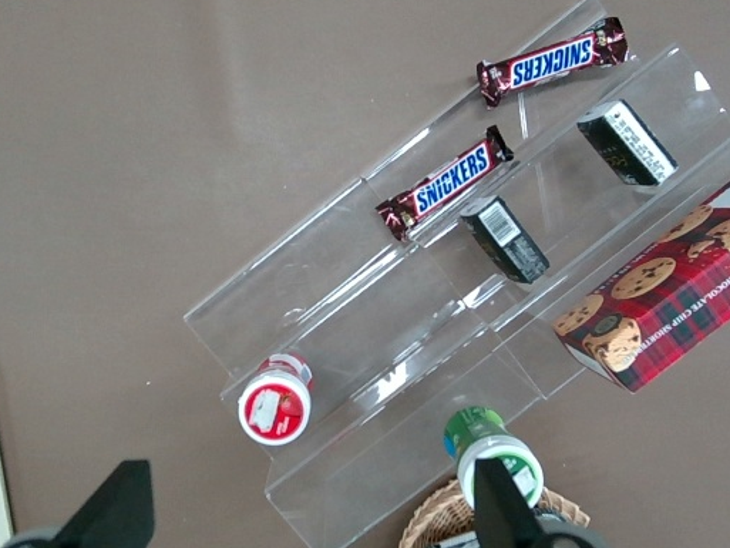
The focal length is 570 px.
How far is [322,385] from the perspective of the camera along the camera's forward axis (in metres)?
0.60

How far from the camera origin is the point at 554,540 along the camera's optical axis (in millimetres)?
102

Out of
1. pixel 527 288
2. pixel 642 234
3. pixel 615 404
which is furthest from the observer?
pixel 615 404

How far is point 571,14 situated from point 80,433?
2.187ft

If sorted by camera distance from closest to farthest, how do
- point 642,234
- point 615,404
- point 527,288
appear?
point 527,288
point 642,234
point 615,404

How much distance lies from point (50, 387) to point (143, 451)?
11.7cm

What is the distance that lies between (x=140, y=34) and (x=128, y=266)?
0.763 feet

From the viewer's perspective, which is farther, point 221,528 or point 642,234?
point 221,528

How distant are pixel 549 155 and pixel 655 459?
34.8 cm

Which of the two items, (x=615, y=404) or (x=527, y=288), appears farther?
(x=615, y=404)

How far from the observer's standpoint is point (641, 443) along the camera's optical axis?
2.035 feet

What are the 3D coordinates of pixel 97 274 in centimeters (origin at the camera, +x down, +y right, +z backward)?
(0.0, -27.6, -58.0)

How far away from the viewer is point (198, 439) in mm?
603

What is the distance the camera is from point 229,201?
22.82 inches

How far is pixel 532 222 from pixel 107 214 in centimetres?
43.8

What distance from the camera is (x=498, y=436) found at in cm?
37.2

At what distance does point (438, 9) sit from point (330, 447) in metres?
0.44

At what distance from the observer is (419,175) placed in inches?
22.85

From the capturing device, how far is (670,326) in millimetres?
364

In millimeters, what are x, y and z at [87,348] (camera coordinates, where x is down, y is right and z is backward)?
(77, -290, -587)

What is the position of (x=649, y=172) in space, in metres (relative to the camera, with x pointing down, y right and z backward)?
(-0.075, 0.212, -0.427)

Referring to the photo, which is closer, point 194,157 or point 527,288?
point 527,288

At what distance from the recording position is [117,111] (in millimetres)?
564
